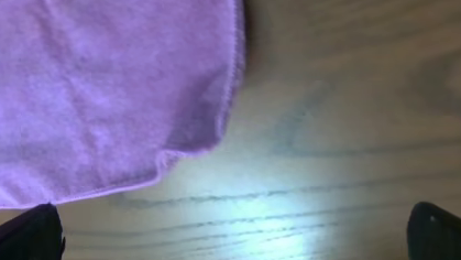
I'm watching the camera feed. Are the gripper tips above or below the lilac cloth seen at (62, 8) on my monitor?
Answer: below
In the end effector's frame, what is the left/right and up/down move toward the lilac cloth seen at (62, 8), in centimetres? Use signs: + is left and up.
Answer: 12.3, 2.5
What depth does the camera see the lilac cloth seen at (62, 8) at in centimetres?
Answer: 26.0
